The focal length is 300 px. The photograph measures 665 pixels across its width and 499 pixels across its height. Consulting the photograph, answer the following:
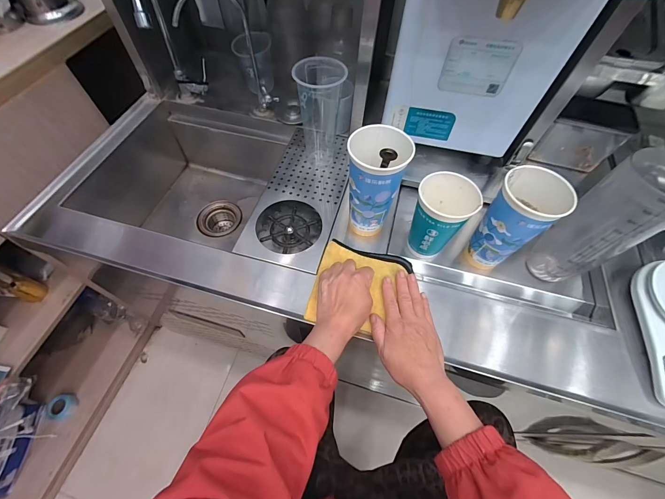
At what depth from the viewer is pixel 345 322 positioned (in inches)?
15.19

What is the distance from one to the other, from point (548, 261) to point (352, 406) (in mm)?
786

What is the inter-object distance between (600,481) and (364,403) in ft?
2.501

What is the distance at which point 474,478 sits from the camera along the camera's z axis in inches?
11.39

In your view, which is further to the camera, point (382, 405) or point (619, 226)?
point (382, 405)

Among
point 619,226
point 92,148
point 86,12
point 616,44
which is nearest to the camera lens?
point 619,226

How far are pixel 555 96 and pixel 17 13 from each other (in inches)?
41.53

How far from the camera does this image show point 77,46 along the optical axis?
609 millimetres

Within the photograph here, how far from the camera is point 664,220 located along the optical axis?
33.9 cm

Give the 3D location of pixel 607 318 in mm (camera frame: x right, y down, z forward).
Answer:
(420, 106, 464)

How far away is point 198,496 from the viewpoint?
216mm

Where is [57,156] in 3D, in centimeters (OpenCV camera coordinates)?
(-62.3, -20.9, 64.7)

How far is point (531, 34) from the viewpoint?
0.414 metres

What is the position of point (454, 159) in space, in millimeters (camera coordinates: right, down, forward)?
(252, -186, 618)

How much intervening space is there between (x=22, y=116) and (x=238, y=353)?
88.1cm

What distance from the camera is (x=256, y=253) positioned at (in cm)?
50.1

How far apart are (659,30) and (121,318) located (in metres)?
1.500

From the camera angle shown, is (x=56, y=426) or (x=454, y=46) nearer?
(x=454, y=46)

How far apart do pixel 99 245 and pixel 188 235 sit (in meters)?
0.299

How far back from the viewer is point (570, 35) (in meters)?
0.410

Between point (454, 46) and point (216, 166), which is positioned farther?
point (216, 166)

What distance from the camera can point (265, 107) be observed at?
66.3 centimetres

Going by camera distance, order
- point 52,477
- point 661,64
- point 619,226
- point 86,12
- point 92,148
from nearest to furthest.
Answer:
point 619,226 < point 661,64 < point 92,148 < point 86,12 < point 52,477
